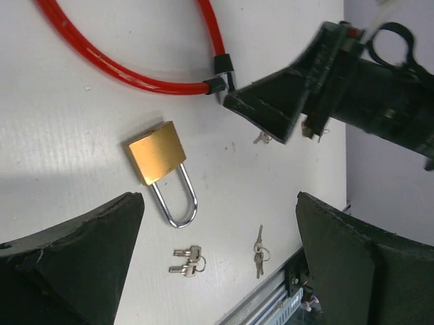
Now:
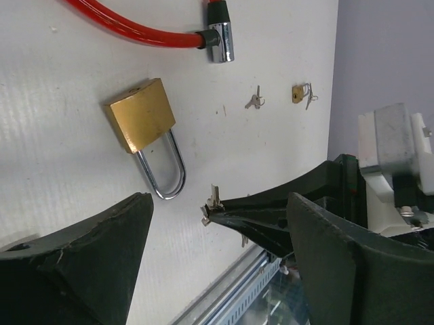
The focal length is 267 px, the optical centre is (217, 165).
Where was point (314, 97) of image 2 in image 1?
[325, 130]
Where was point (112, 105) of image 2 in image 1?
[130, 145]
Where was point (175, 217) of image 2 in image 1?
[188, 245]
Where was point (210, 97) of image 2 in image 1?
[219, 135]
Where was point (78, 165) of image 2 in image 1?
[101, 196]
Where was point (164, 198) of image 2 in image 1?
[177, 226]
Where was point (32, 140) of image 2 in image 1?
[66, 175]
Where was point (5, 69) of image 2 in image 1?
[50, 121]
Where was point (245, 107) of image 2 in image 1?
[254, 142]
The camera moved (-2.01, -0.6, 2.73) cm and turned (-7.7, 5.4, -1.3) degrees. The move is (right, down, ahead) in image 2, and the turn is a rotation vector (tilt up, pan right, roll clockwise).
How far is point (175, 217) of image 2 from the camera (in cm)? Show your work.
Match in image 1: (188, 245)
Lens distortion: small
Corrected for the turn = (188, 245) rotated by (7.7, -5.4, 1.3) degrees = (162, 207)
Disparity in x = 162 - 175 = -13 px
Pixels from centre = 162 - 217 = -55 px
Depth = (focal length × move right - pixels from centre × move ahead) / disparity = (267 × (-2.01) - (-55) × 2.73) / (-13) = (-536.67 - (-150.15)) / (-13) = -386.52 / (-13) = 29.7 cm
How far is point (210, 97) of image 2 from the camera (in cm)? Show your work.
Match in image 1: (219, 135)
Lens distortion: small
Corrected for the turn = (219, 135) rotated by (7.7, -5.4, 1.3) degrees = (195, 97)
Disparity in x = 195 - 210 = -15 px
Pixels from centre = 195 - 217 = -22 px
Depth = (focal length × move right - pixels from centre × move ahead) / disparity = (267 × (-2.01) - (-22) × 2.73) / (-15) = (-536.67 - (-60.06)) / (-15) = -476.61 / (-15) = 31.8 cm
